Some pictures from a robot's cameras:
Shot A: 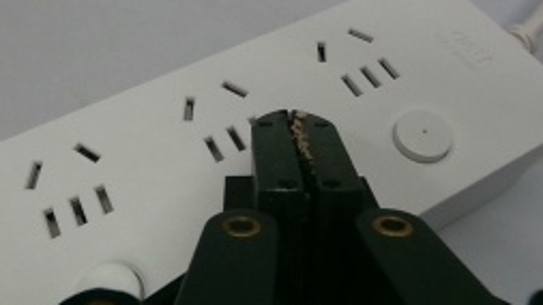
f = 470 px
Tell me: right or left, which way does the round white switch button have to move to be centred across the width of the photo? left
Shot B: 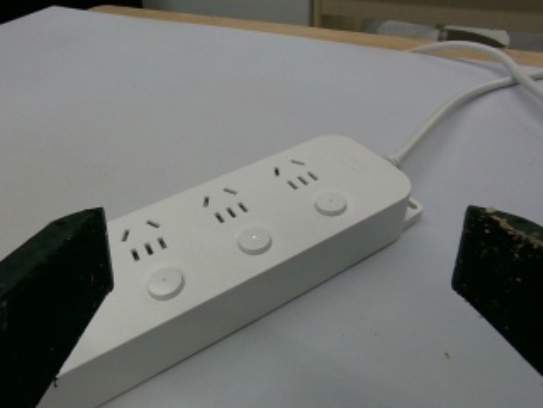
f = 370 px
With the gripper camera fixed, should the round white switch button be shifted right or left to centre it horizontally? right
